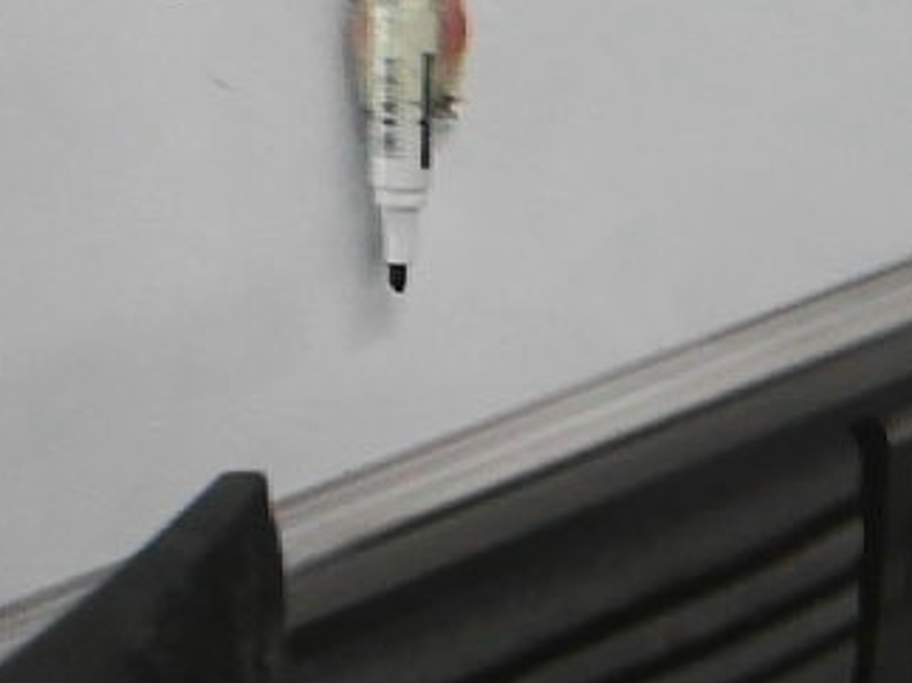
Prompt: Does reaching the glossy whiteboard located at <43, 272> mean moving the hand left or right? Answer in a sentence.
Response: In this image, the glossy whiteboard sits on the gripper's left.

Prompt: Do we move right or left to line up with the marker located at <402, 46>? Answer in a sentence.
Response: With respect to the fingers, the marker located at <402, 46> is located on the left.

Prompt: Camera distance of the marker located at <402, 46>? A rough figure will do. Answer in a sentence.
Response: The image puts the marker located at <402, 46> at a depth of 330 millimetres.

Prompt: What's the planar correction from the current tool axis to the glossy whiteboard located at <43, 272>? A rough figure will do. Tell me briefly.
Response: Go 130 millimetres left and 62 millimetres down.

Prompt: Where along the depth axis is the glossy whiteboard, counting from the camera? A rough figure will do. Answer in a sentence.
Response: Seen from the camera, the glossy whiteboard lies at a depth of 326 millimetres.

